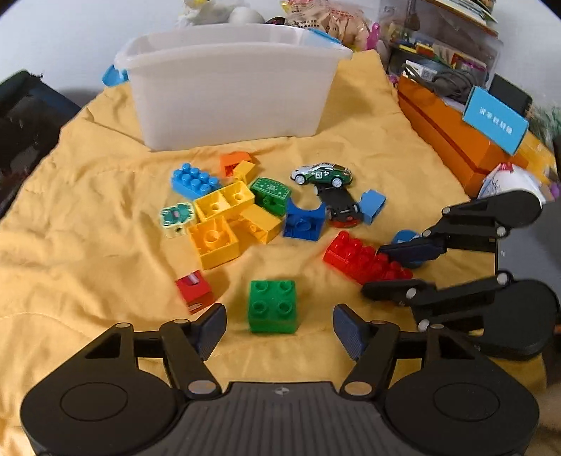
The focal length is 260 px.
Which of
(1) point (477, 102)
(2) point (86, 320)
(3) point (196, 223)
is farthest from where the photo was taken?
(1) point (477, 102)

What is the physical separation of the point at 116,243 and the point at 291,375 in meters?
0.175

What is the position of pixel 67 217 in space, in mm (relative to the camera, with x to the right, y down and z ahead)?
(-217, -17, 207)

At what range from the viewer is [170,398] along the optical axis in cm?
5.0

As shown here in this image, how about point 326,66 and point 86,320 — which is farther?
point 326,66

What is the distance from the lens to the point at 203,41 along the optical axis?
1.027 ft

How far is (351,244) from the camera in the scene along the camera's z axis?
204mm

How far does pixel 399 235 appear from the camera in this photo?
22.7 cm

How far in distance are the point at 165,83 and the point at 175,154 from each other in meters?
0.079

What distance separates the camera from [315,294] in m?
0.187

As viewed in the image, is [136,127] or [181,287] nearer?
[181,287]

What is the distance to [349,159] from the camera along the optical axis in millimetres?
310

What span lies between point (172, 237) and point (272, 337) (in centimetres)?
11.8

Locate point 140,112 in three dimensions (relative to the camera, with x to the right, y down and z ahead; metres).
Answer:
(-0.151, -0.129, 0.240)

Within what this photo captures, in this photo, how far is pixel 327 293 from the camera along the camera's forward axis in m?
0.189

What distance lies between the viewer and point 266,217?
21.9cm

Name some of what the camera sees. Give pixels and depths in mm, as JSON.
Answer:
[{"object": "white plastic bin", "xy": [227, 93], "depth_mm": 259}, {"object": "green block", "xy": [273, 307], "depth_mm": 157}]

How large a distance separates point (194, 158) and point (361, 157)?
20.0 cm
